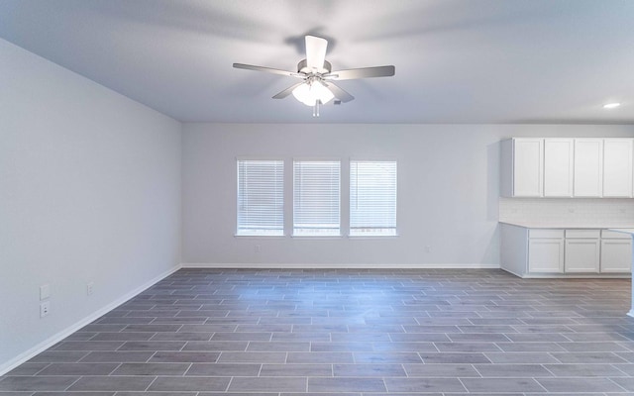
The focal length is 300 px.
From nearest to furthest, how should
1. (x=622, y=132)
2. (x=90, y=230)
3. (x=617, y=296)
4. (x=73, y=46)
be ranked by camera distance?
1. (x=73, y=46)
2. (x=90, y=230)
3. (x=617, y=296)
4. (x=622, y=132)

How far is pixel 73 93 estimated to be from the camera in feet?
9.87

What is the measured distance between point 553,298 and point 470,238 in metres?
1.59

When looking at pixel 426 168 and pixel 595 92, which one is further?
pixel 426 168

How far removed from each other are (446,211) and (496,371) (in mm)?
3302

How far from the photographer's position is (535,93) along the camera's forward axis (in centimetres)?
357

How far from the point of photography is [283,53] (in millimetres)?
2562

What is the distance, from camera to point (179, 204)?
5281 mm

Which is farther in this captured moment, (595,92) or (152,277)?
(152,277)

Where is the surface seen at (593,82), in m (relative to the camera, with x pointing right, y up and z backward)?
(2.95, 1.23, -3.20)

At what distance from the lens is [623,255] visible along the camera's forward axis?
4.71m

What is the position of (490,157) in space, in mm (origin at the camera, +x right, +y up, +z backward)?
(3075, 710, -5309)

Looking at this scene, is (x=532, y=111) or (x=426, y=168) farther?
(x=426, y=168)

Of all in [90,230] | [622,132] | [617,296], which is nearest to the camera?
[90,230]

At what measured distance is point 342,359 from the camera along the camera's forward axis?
2.52 m

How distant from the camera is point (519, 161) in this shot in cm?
496

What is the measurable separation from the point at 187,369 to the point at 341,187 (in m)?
3.64

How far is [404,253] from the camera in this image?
537 centimetres

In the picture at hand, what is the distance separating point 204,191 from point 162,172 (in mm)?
803

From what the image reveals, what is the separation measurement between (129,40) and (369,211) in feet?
13.6

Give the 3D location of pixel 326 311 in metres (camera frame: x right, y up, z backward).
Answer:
(0.11, -1.32, -3.50)

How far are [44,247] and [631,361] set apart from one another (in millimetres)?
5132

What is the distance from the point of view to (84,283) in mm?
3152
